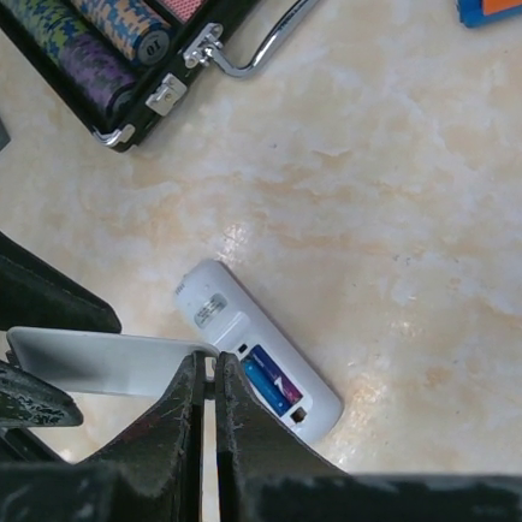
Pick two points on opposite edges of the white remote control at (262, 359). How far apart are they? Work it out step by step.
True span ≈ 14.3 cm
Edges: (188, 273), (326, 433)
Apparent span = √((326 - 188)² + (433 - 273)²) = 211 px
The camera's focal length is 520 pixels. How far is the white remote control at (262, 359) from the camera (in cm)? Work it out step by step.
Depth = focal length × true span / apparent span = 520 × 14.3 / 211 = 35.2 cm
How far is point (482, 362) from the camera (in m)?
0.306
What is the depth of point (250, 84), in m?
0.381
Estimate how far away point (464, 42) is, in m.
0.322
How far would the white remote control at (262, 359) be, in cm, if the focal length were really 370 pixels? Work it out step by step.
Depth = focal length × true span / apparent span = 370 × 14.3 / 211 = 25.1 cm
